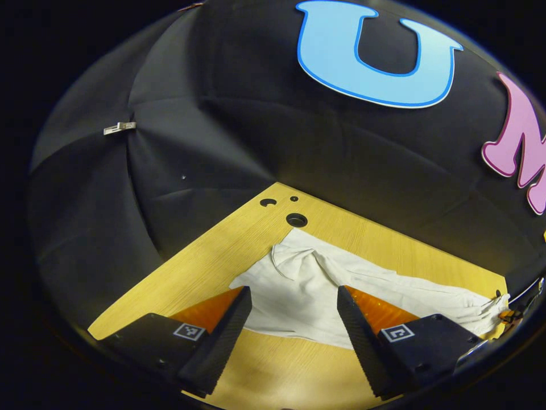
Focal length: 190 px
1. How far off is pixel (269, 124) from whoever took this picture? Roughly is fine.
around 41 centimeters
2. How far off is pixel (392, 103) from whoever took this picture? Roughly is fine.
around 22 centimeters
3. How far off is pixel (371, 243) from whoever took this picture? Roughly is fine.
around 40 centimeters
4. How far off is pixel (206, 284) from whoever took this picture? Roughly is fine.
around 27 centimeters
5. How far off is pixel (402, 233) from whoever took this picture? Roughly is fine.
around 43 centimeters
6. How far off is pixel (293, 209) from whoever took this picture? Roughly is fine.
around 50 centimeters
